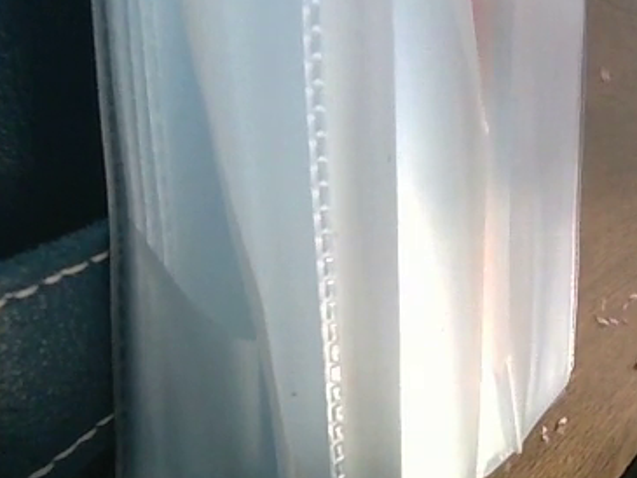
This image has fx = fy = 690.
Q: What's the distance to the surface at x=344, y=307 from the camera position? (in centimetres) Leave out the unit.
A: 8.0
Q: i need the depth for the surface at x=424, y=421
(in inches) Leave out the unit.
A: 3.8
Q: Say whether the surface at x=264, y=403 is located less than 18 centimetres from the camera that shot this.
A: yes
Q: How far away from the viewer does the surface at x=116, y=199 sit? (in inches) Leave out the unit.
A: 2.8
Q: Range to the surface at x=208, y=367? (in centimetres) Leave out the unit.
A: 7.5
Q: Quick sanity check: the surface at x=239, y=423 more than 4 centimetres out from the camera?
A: yes
